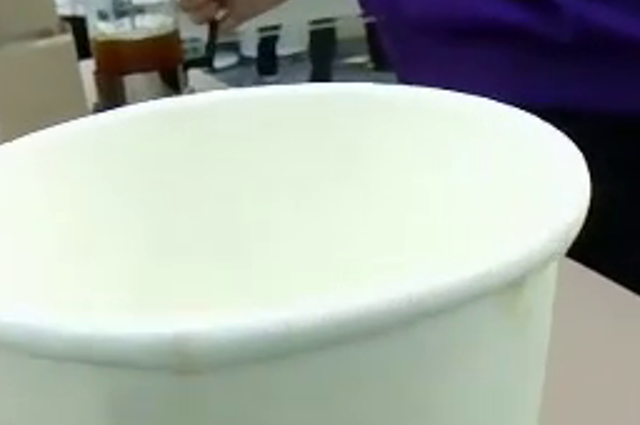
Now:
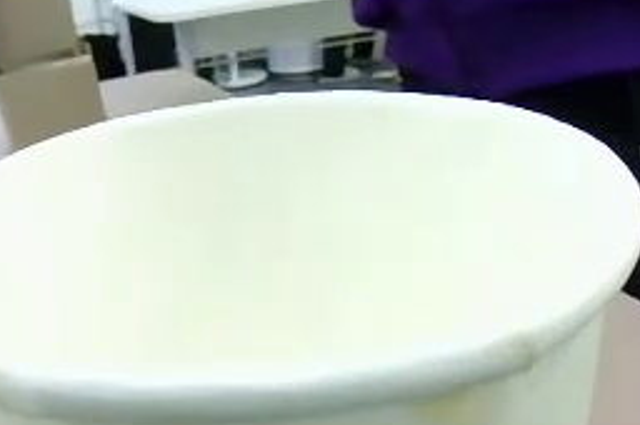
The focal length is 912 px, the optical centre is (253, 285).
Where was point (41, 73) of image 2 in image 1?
[22, 51]
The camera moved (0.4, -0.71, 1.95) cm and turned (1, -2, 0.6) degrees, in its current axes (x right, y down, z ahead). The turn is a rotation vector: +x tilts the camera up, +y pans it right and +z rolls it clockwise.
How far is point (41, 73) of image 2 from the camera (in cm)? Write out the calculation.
Match in image 1: (22, 51)
Lens distortion: too large to triangulate
Estimated depth ≈ 72.1 cm
